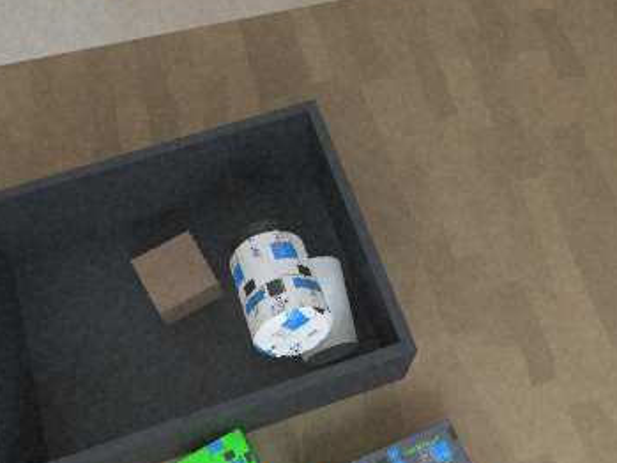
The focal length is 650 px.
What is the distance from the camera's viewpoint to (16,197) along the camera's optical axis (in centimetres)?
68.2

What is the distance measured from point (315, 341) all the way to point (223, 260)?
21.0 centimetres

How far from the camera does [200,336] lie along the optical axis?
0.729m

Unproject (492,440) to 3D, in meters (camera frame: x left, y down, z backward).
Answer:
(-0.198, 0.225, -0.669)

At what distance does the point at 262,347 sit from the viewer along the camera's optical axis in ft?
1.902

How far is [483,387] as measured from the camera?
695mm

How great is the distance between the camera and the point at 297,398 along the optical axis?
0.610m

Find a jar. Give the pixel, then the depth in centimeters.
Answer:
(278, 288), 57.4 centimeters

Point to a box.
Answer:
(177,278)

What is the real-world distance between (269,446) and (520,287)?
341 millimetres

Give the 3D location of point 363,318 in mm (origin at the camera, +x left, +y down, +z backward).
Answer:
(-63, 101, -731)

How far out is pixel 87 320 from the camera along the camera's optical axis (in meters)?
0.742

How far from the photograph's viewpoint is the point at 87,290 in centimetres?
75.8

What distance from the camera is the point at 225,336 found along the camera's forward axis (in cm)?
72.8
